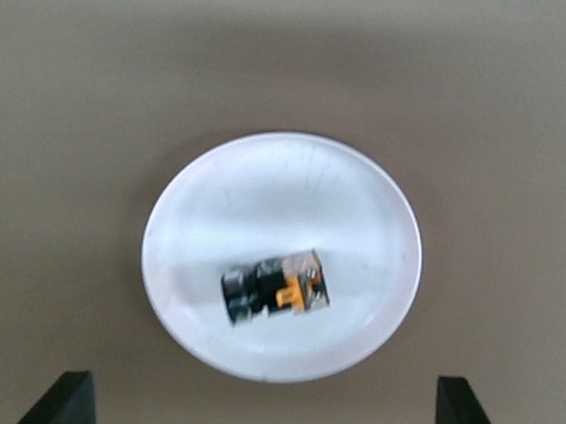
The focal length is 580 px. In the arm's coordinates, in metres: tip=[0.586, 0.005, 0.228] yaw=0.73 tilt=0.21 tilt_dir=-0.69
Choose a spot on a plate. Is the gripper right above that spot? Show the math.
Plate: pixel (267, 194)
Where the gripper would land: (277, 160)
Error right in the image ≈ -0.008 m
Error up in the image ≈ -0.024 m
Image right, in the arm's axes = (cos(yaw), sin(yaw)) = (cos(0.73), sin(0.73)) = (0.745, 0.667)
Image up, in the arm's axes = (-sin(yaw), cos(yaw)) = (-0.667, 0.745)
Move = error right × image right + error up × image up = -0.008 × (0.745, 0.667) + (-0.024) × (-0.667, 0.745) = (0.010, -0.023) m
New position = tip + move = (0.586, 0.005) + (0.010, -0.023) = (0.596, -0.018) m
Length of the move = √(0.010² + (-0.023)²) = 0.025 m
Lined up (within 0.02 m)? 0.025 ≥ 0.02, so no
